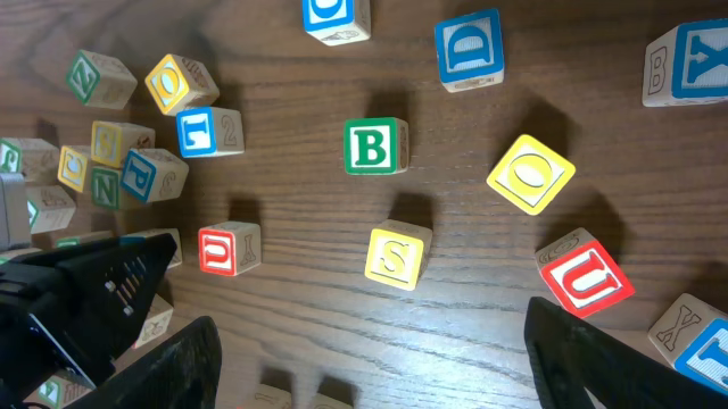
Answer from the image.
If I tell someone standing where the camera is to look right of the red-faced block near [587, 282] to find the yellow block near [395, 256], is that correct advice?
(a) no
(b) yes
(a)
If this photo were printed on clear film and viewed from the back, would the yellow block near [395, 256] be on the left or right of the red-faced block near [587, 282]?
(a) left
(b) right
(b)
